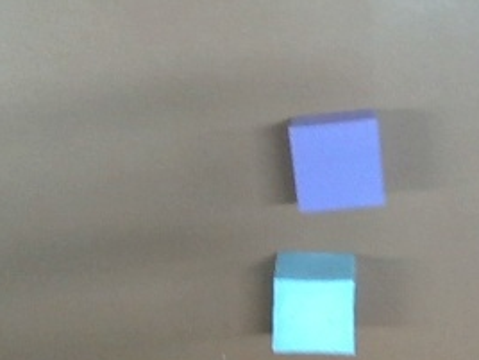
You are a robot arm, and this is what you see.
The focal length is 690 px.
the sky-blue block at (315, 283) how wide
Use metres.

0.059

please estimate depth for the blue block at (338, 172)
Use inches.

19.0

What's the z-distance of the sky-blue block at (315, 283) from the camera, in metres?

0.503

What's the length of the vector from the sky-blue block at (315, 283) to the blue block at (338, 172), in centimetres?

8.3

